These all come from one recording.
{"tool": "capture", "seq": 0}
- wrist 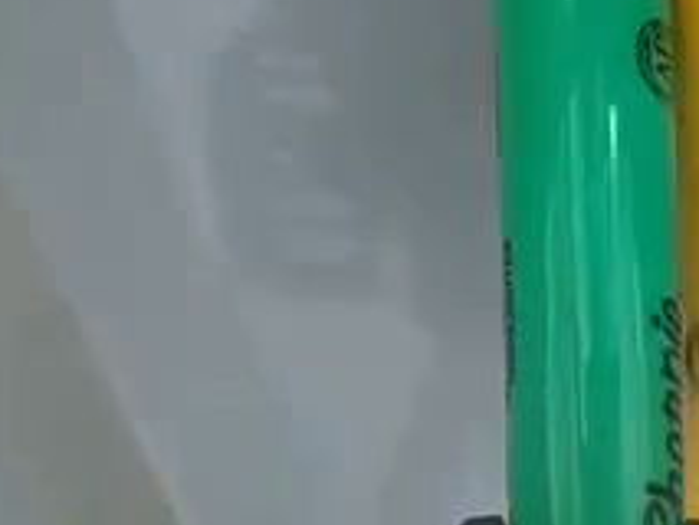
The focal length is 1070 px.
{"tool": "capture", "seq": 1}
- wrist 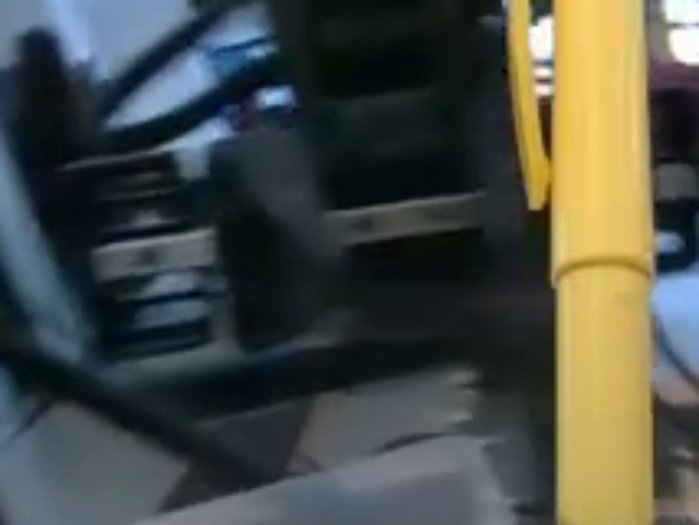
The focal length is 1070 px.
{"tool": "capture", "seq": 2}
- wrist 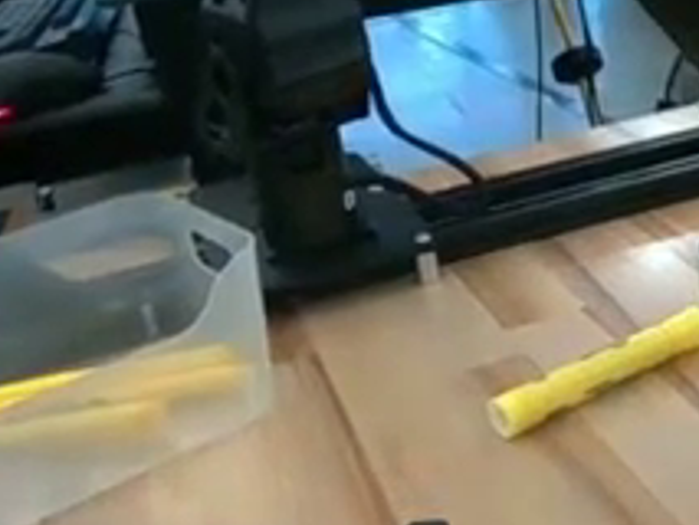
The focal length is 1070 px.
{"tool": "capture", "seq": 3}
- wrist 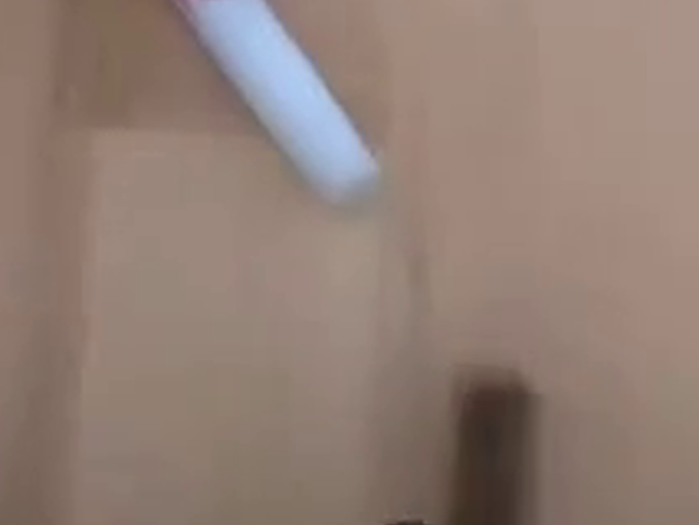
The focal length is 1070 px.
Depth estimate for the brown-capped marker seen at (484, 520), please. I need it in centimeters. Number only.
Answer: 13.7
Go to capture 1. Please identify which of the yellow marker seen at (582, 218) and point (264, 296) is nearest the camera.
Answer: yellow marker seen at (582, 218)
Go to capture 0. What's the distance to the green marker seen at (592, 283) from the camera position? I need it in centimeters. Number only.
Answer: 8.9
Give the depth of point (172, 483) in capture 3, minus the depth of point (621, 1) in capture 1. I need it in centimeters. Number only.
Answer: 2.9
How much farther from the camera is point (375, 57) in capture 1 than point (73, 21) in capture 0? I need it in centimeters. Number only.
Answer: 17.6
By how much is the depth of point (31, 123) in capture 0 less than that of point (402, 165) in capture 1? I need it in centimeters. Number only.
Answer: 16.5
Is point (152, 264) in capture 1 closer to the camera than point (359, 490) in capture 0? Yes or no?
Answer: no
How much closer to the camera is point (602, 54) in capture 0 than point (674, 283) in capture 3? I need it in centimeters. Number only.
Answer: 4.8
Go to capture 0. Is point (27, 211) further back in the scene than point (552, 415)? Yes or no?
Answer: yes
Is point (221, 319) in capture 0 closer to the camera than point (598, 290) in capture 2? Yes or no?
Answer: yes
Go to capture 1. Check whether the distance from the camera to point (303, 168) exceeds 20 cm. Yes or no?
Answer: yes
